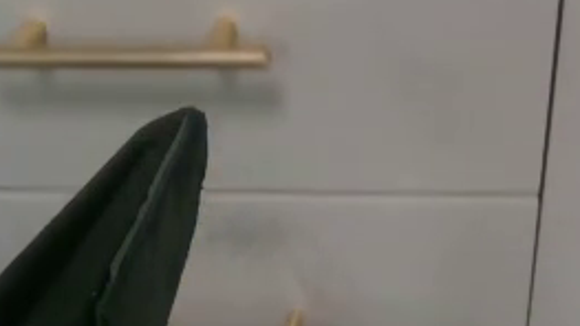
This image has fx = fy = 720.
Q: Depth of the spot at pixel 243,192 from the viewer? (in millimetres) Use a full sentence.
A: The spot at pixel 243,192 lies at roughly 392 mm from the camera.
Q: What's the camera depth reading for the spot at pixel 157,67? (in millimetres) Use a full sentence.
A: From the viewpoint of this photo, the spot at pixel 157,67 is 310 mm away.
Q: When you look at this picture and think about how far things are from the camera, which would you say is nearer, the spot at pixel 217,318 or the level drawer handle near 104,53? Use a full sentence.
A: Of the level drawer handle near 104,53 and the spot at pixel 217,318, the one nearer the lens is the level drawer handle near 104,53.
Q: Length of the straight line joining the spot at pixel 157,67 and the level drawer handle near 104,53? (in millimetres) Use a full sentence.
A: The straight-line distance between the spot at pixel 157,67 and the level drawer handle near 104,53 is 21 mm.
Q: Please tell me whether the spot at pixel 287,208 or the spot at pixel 490,102 is farther from the camera. Use a full sentence.
A: Measured from the camera, the farther of the spot at pixel 287,208 and the spot at pixel 490,102 is the spot at pixel 287,208.
Q: Any idea how far the spot at pixel 217,318 is from the spot at pixel 228,64? (in millimetres) Use a full sentence.
A: Measured point to point, the spot at pixel 217,318 and the spot at pixel 228,64 are 227 mm apart.
